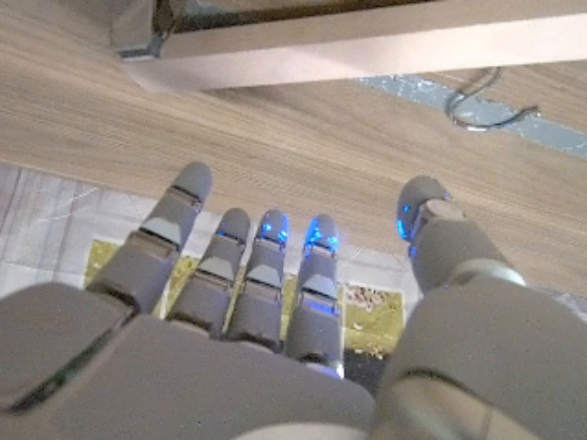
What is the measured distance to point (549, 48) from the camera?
0.169 meters

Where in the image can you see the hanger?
(494, 19)

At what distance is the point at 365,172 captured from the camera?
0.318m

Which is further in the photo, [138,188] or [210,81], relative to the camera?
[138,188]

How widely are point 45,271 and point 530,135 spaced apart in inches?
16.01

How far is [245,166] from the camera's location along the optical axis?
1.097 feet

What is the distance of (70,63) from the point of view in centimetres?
24.2

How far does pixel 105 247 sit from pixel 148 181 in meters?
0.077

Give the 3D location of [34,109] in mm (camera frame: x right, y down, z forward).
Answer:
(-182, -71, 295)

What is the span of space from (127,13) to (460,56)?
133mm

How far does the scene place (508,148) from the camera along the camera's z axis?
0.265m

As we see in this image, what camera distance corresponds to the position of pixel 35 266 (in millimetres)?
379

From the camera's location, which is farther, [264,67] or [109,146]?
[109,146]

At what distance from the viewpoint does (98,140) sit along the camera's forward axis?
1.062 ft

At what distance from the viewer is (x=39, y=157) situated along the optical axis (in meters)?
0.366

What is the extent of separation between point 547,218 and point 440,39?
0.836ft

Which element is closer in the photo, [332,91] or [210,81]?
[210,81]

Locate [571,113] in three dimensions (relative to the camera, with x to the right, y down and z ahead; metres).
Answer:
(0.153, -0.054, 0.228)

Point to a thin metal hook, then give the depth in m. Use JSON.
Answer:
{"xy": [477, 126], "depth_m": 0.248}
